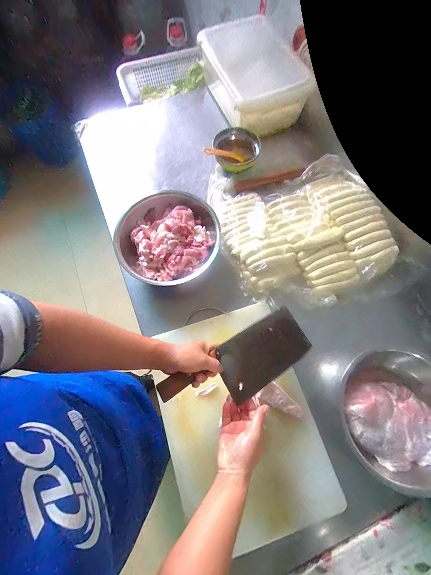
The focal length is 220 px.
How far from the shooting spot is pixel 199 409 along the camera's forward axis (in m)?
0.502

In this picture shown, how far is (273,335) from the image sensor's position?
0.469 meters

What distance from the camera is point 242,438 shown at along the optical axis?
0.362 m

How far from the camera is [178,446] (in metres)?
0.469

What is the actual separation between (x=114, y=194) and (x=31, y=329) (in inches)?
43.23

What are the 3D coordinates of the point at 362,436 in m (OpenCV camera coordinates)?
(0.298, 0.300, 0.449)

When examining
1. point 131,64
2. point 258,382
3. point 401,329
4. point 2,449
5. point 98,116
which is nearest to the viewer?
point 2,449

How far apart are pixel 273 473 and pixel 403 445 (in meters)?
0.274

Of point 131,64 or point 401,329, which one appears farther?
point 131,64

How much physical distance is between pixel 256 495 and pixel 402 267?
667 mm

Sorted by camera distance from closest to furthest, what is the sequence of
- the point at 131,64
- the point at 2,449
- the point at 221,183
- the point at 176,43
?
the point at 2,449 < the point at 221,183 < the point at 131,64 < the point at 176,43

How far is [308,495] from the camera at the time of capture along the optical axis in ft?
1.491

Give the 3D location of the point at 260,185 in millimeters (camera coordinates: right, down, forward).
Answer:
(135, -310, 674)

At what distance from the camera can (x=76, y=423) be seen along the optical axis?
0.729 feet

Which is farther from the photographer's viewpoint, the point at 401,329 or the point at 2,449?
the point at 401,329

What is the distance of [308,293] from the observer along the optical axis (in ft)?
1.846

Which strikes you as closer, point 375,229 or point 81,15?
point 81,15

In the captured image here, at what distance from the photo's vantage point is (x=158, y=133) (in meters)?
0.946

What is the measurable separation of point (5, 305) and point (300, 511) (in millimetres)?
617

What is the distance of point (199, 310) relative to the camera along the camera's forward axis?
1.911ft

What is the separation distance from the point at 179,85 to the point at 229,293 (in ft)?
3.789

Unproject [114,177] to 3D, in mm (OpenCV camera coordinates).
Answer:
(-488, -530, 1072)

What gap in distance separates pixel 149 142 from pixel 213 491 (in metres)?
1.185
